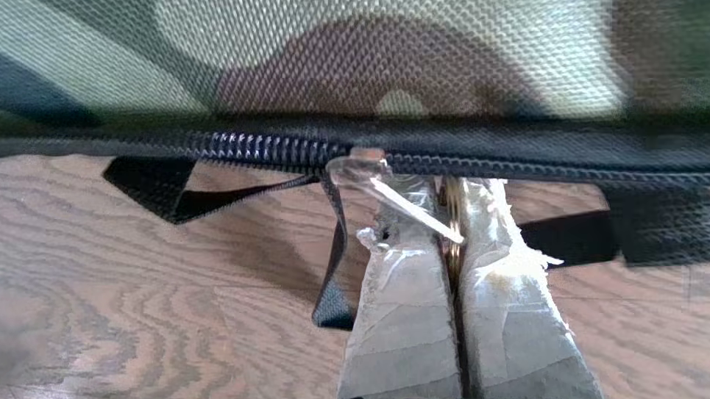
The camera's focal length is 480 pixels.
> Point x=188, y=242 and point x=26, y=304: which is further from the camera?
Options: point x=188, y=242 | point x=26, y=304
point x=26, y=304
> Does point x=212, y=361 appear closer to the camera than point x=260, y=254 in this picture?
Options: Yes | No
No
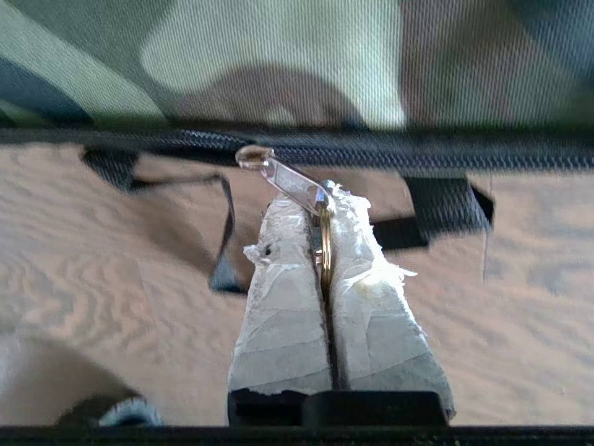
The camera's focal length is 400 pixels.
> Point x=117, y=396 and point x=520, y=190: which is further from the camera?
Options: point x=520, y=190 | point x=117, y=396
point x=117, y=396
